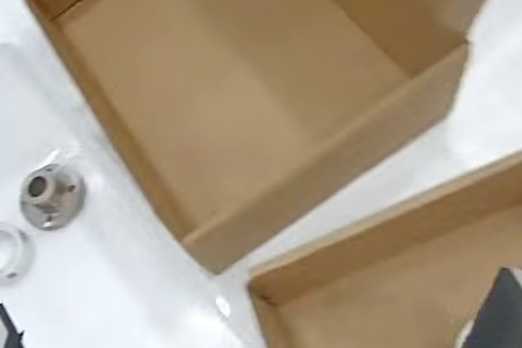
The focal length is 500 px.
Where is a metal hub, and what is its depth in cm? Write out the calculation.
Pixel: (50, 199)
Edges: (53, 162), (53, 230)
Size in the image = 230 - 162 = 68 px
Physical size ~ 5.4 cm
Depth = focal length * physical size / size in the image = 500 * 5.4 / 68 = 39.7 cm
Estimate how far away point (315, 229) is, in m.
0.352
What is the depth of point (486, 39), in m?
0.373
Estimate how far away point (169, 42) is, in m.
0.423
